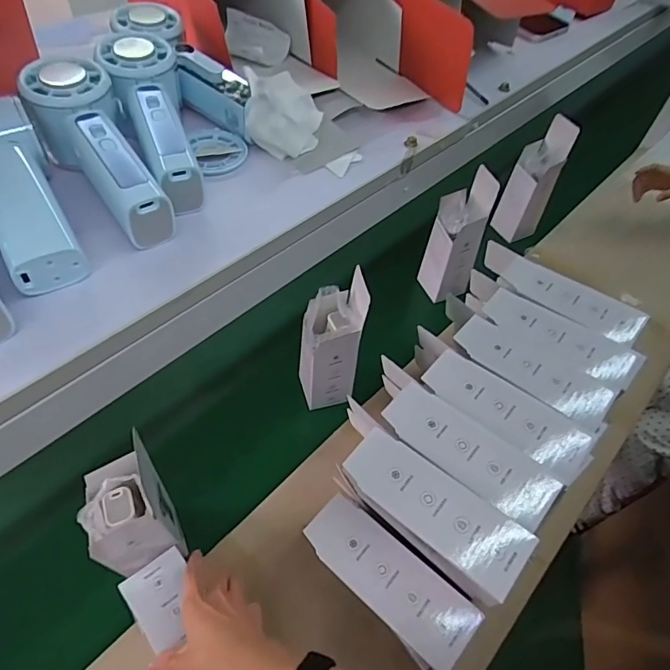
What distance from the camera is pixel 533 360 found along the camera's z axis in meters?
0.60

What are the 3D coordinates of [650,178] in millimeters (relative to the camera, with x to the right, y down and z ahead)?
(658, -326, 1005)

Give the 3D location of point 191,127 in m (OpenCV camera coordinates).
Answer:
(-0.121, -0.174, 0.403)

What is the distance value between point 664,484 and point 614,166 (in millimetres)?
839

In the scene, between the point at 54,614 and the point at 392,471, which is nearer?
the point at 392,471

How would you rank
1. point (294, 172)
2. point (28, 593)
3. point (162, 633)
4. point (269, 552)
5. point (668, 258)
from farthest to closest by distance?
point (668, 258)
point (28, 593)
point (269, 552)
point (162, 633)
point (294, 172)

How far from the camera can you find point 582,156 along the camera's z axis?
4.651 ft

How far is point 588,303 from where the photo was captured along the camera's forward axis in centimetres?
66.2

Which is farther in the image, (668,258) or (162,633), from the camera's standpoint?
(668,258)

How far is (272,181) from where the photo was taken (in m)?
0.38

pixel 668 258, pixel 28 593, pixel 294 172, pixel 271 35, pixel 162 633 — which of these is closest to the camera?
pixel 294 172

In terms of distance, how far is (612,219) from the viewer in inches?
42.72

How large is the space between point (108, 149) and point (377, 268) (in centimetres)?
62.6

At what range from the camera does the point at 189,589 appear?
19.82 inches

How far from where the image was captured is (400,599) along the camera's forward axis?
493 mm

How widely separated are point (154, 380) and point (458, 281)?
573mm

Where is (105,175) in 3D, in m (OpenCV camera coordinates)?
(-0.146, -0.101, 0.306)

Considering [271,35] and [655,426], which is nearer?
[271,35]

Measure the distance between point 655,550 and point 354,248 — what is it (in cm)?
81.7

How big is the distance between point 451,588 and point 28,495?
0.73 m

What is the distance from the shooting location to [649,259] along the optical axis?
1042 mm

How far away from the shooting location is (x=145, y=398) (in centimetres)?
85.0

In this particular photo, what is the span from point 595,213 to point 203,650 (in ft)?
3.76
